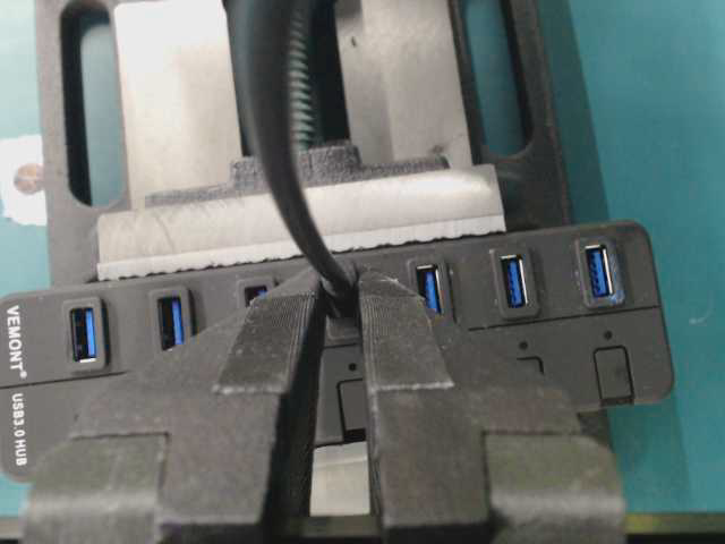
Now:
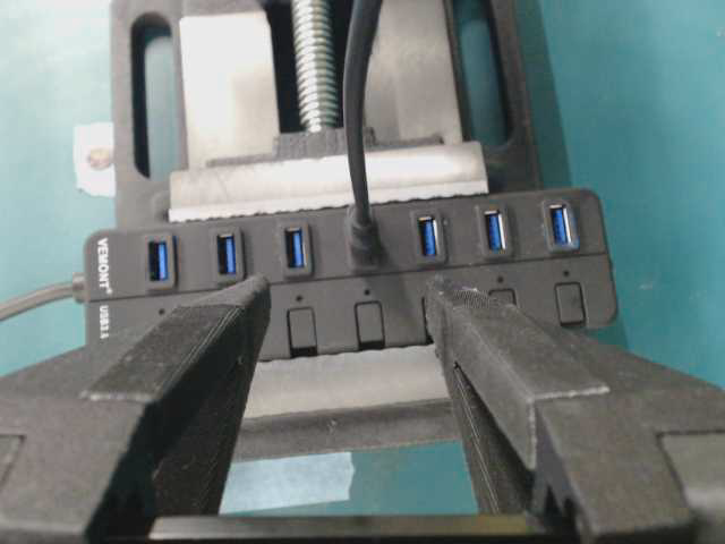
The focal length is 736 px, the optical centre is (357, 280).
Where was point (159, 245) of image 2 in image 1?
[85, 312]
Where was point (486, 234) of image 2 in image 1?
[504, 285]
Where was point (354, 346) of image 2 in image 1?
[337, 437]
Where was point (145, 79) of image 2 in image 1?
[82, 79]
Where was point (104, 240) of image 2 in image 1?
[15, 308]
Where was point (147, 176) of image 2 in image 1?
[87, 202]
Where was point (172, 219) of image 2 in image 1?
[102, 276]
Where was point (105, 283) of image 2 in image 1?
[18, 364]
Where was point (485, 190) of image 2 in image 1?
[502, 228]
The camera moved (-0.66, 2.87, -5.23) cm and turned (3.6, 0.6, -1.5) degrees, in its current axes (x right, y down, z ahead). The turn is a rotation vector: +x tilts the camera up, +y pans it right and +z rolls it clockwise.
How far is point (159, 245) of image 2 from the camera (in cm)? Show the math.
Same point in image 1: (85, 312)
Lens distortion: small
Without the rotation = (85, 312) rotated by (-3.6, -0.6, 1.5) degrees = (74, 351)
Parallax in y = 351 - 245 = 106 px
Pixels from centre = 351 - 280 = 71 px
Depth = (focal length * move down - pixels from centre * move ahead) / parallax = (736 * 2.87 - 71 * (-5.23)) / 106 = (2112.32 - (-371.33)) / 106 = 2483.65 / 106 = 23.4 cm
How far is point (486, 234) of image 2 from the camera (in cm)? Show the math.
Same point in image 1: (504, 285)
Lens distortion: small
Without the rotation = (504, 285) rotated by (-3.6, -0.6, 1.5) degrees = (496, 335)
Parallax in y = 335 - 234 = 101 px
Pixels from centre = 335 - 280 = 55 px
Depth = (focal length * move down - pixels from centre * move ahead) / parallax = (736 * 2.87 - 55 * (-5.23)) / 101 = (2112.32 - (-287.65)) / 101 = 2399.97 / 101 = 23.8 cm
